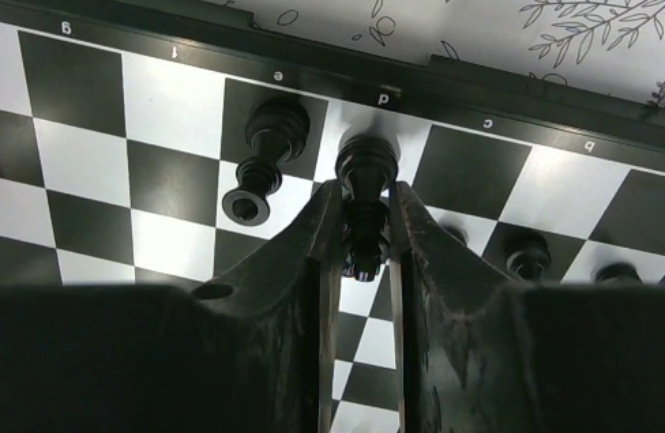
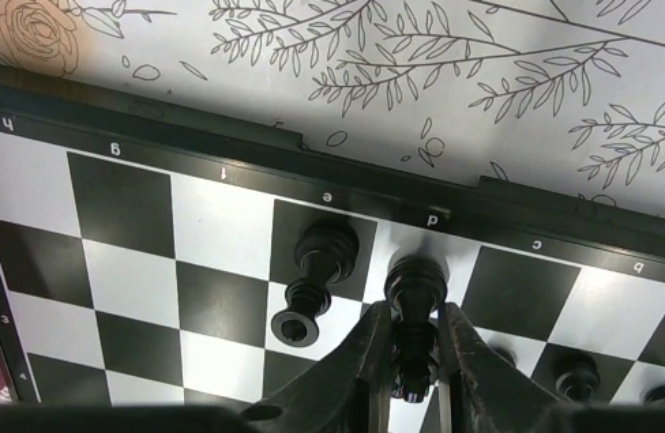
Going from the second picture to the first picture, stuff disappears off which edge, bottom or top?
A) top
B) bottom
A) top
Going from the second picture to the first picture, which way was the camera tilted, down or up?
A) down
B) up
A) down
